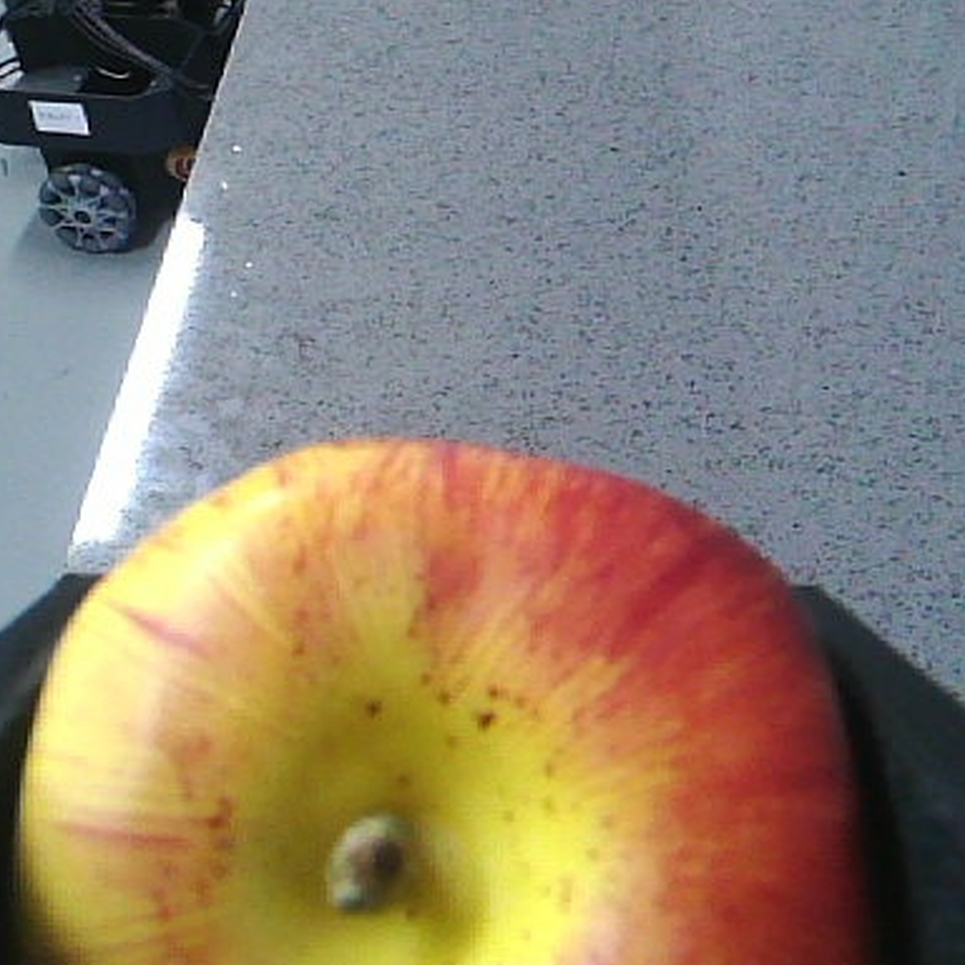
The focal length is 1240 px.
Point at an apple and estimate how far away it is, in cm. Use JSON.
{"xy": [430, 719], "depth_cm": 8.7}
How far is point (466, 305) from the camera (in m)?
0.568
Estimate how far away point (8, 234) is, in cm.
203.5
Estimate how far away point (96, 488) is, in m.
0.498
